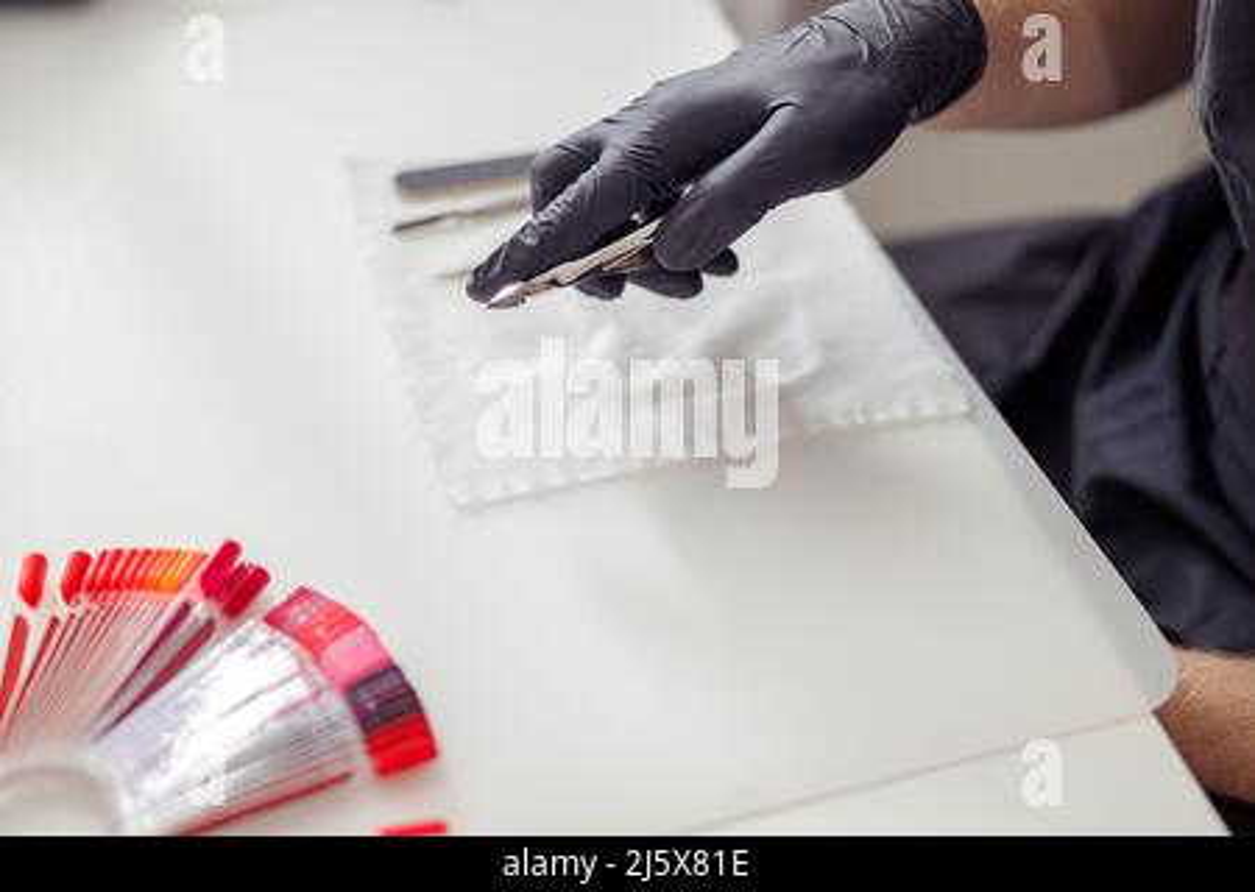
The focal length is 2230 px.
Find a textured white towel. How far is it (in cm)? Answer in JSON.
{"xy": [734, 319], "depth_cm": 105.7}
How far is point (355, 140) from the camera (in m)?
1.148
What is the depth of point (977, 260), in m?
1.273
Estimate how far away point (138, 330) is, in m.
1.041
